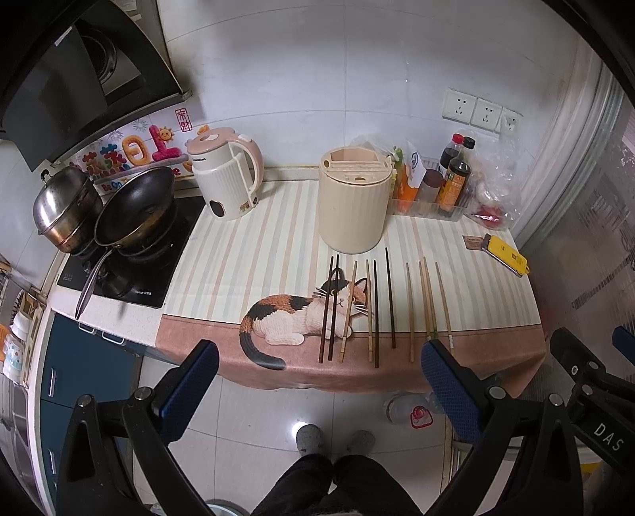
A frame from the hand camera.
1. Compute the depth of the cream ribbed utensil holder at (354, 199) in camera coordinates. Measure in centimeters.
46.5 centimeters from the camera.
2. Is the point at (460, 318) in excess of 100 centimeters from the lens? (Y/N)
N.
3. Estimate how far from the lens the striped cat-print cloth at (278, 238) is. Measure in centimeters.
64.7 centimeters, roughly.
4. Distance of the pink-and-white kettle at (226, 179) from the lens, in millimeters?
Depth: 580 millimeters.
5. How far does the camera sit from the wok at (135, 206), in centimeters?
It's 64.8 centimeters away.
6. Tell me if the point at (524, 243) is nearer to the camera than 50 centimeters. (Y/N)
N.
